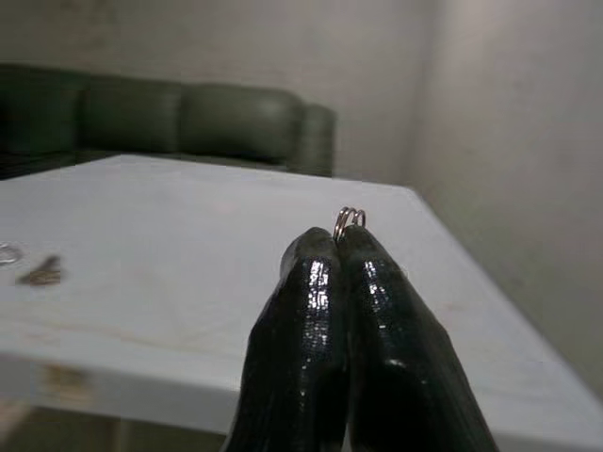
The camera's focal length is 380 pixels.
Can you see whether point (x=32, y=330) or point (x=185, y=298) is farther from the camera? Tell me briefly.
Point (x=185, y=298), by depth.
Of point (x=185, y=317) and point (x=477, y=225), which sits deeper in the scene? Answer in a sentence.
The more distant is point (x=477, y=225).
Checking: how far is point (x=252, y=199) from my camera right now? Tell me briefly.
Around 71.8 centimeters.
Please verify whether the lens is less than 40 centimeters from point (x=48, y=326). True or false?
true
